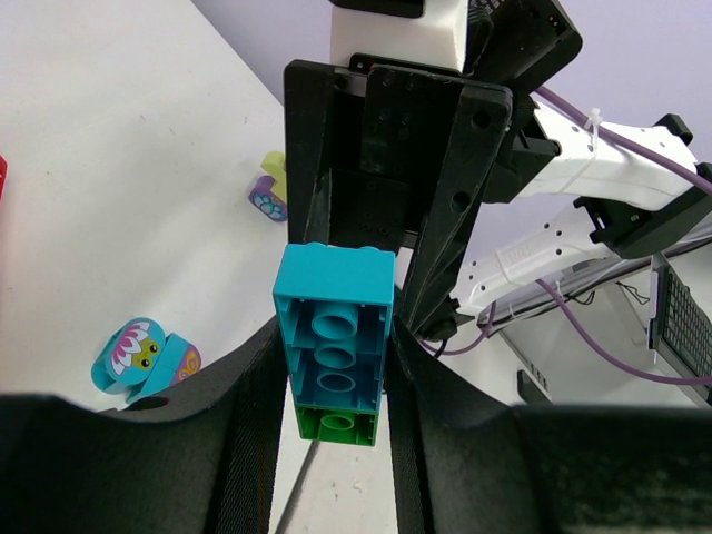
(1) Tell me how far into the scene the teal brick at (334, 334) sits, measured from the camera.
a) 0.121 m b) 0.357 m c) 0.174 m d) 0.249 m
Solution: a
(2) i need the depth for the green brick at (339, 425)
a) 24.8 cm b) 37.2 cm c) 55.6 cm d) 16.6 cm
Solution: d
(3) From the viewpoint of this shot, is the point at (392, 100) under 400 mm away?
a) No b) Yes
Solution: b
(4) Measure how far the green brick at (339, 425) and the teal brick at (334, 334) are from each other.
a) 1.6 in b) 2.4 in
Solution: b
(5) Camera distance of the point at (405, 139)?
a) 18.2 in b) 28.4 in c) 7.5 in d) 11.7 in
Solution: c
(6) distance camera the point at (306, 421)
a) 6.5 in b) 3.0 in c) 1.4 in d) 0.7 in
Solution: a
